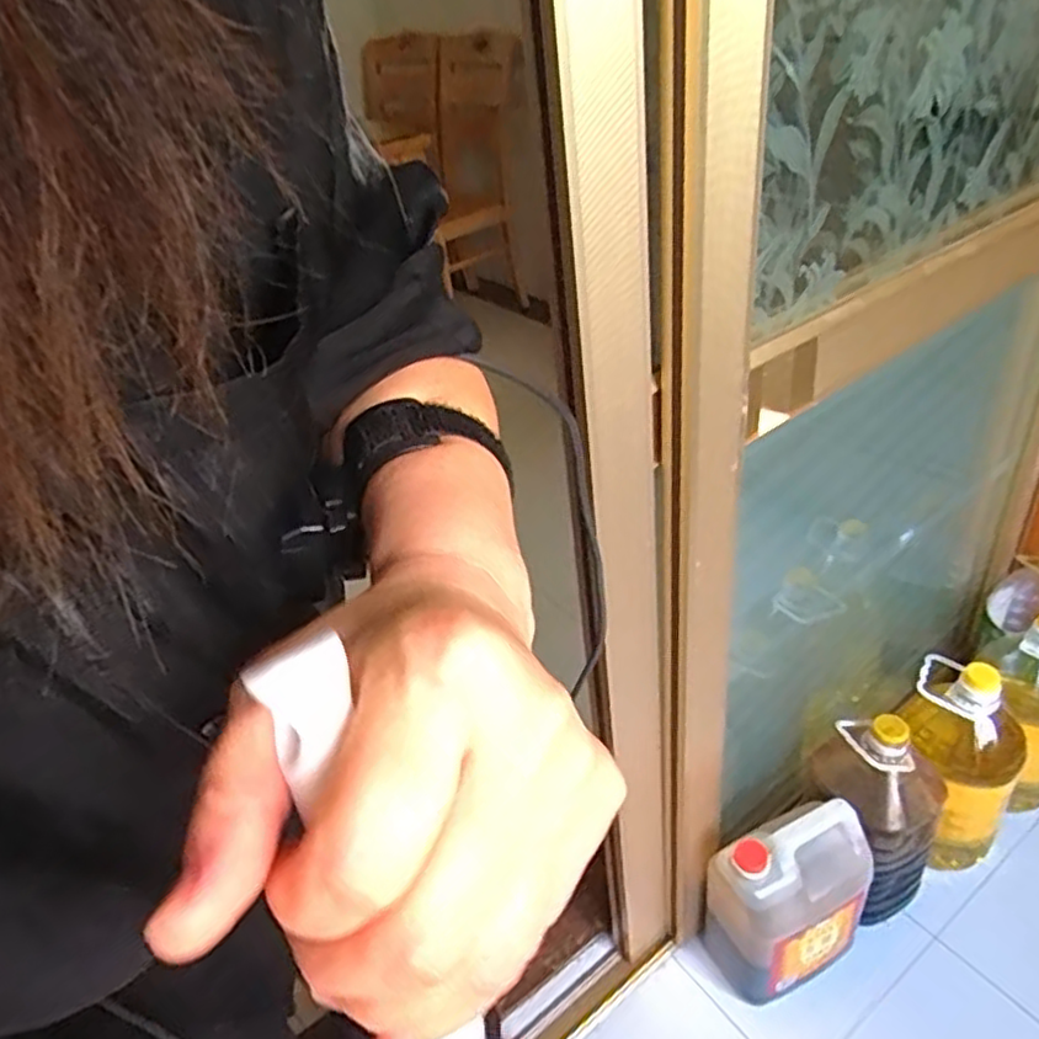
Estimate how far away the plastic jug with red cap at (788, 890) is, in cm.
103.4
